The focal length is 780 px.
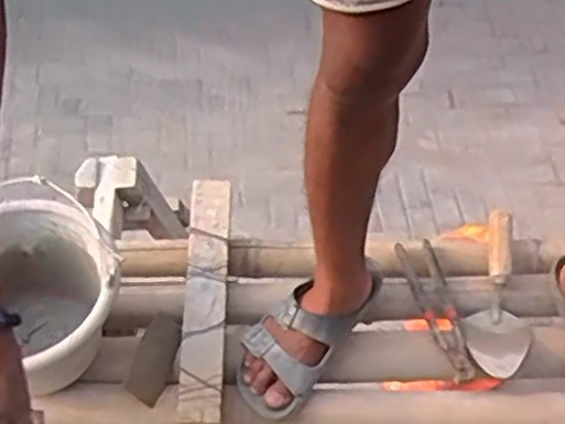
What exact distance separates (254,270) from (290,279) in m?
0.055

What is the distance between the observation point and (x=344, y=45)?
70.6 cm

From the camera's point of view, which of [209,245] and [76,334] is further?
[209,245]

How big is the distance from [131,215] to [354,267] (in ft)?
1.510

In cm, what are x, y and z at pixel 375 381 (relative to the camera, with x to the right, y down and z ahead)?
(12.1, 22.2, 102.8)

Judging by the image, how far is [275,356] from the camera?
0.985 meters

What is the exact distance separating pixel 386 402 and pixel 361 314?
119mm

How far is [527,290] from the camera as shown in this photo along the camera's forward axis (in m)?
1.091

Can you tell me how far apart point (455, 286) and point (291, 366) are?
10.37 inches

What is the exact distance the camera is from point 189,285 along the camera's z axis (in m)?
1.047

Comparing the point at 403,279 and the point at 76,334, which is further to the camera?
the point at 403,279

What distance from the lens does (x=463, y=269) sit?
3.628ft

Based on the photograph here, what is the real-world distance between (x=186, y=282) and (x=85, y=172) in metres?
0.311

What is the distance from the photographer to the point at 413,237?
9.586ft

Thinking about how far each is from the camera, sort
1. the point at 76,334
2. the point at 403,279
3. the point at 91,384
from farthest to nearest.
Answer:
the point at 403,279, the point at 91,384, the point at 76,334

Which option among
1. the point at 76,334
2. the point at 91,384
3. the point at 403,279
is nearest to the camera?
the point at 76,334

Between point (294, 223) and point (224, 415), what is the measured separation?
1854 mm

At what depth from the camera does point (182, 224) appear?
1.447 metres

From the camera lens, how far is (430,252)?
1.123m

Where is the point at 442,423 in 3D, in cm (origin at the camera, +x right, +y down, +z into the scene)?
(20.6, 27.4, 102.2)

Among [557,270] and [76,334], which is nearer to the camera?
[76,334]

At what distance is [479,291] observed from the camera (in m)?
1.085

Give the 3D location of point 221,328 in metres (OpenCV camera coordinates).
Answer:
(-0.078, 0.152, 1.010)
